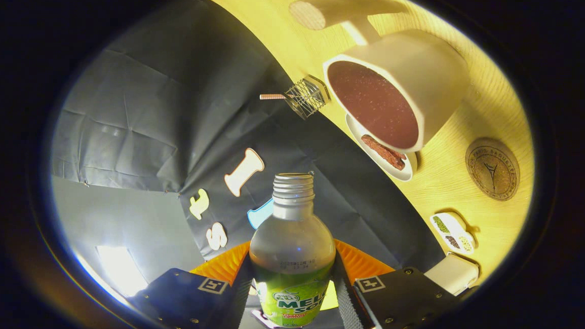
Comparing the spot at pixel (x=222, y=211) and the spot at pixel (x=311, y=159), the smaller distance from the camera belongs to the spot at pixel (x=311, y=159).
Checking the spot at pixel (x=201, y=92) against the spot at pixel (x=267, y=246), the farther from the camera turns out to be the spot at pixel (x=201, y=92).
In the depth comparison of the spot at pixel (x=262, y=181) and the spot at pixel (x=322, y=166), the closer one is the spot at pixel (x=322, y=166).
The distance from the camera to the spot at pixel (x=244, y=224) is 73.6 centimetres.
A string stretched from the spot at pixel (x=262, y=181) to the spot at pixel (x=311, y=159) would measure 25.7 centimetres.
